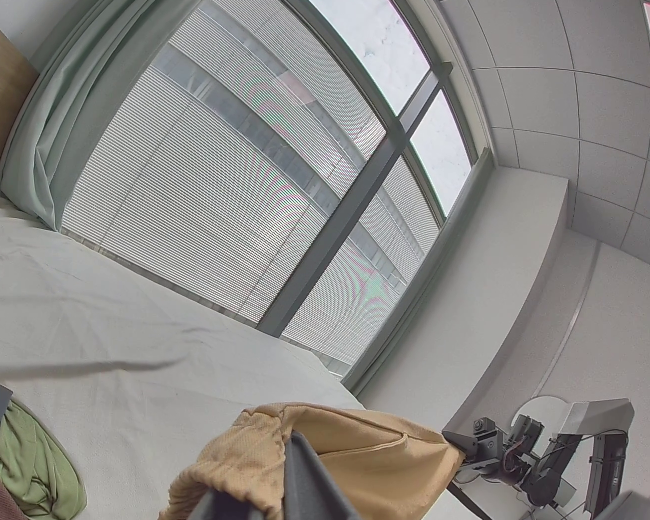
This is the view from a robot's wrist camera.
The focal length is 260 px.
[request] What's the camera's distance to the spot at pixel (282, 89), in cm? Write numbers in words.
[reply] One hundred twenty-three centimetres
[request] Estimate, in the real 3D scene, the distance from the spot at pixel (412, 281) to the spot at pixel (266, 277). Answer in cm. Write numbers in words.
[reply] One hundred thirty-two centimetres
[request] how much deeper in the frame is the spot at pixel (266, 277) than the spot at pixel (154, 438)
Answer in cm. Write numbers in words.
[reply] One hundred nineteen centimetres
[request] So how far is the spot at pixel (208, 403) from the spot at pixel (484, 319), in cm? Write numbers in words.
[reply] Two hundred twelve centimetres
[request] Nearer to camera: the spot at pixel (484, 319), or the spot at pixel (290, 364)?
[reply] The spot at pixel (290, 364)
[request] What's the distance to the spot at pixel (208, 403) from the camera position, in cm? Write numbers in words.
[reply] Forty-eight centimetres
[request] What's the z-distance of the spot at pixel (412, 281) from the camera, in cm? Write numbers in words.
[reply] Two hundred twenty-two centimetres
